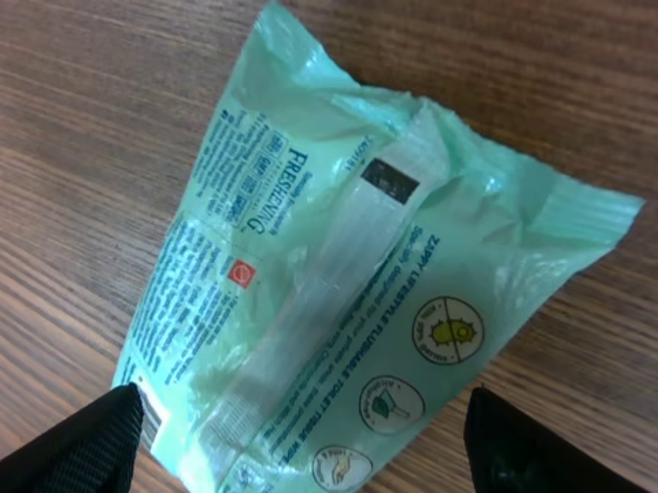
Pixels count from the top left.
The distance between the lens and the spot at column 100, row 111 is 0.133 metres.
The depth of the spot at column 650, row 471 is 0.102 metres.
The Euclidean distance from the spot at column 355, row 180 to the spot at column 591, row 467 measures 0.057 metres.
